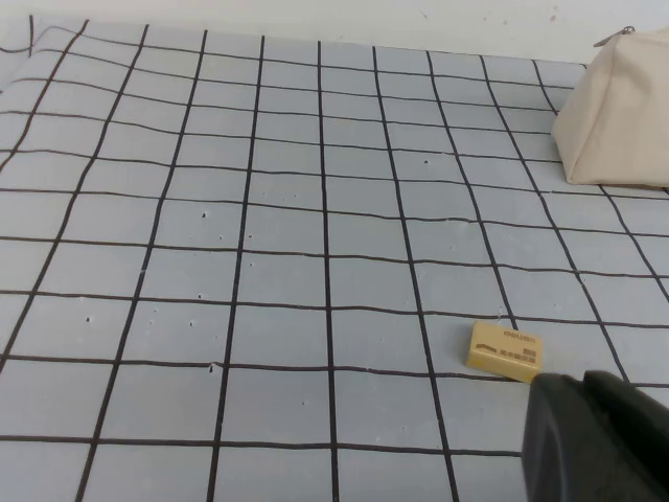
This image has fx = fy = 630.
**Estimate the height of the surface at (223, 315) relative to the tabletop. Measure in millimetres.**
0 millimetres

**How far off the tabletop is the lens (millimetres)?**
233 millimetres

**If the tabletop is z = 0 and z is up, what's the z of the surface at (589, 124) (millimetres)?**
42 millimetres

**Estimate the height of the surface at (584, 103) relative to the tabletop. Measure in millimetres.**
49 millimetres

